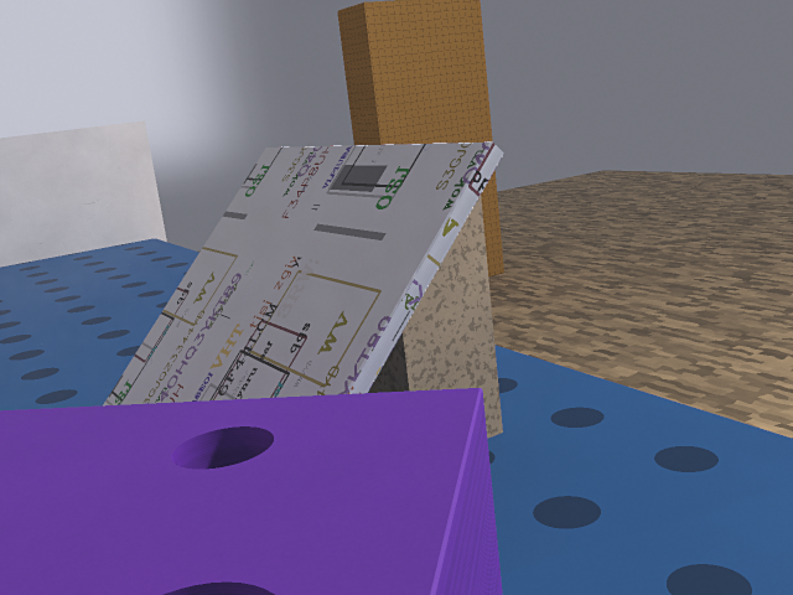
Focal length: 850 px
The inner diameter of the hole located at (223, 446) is 1.7cm.
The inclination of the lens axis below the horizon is 14°.
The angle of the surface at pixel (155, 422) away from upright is 90°.
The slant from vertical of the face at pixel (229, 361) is 44°.
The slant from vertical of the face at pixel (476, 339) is 0°.
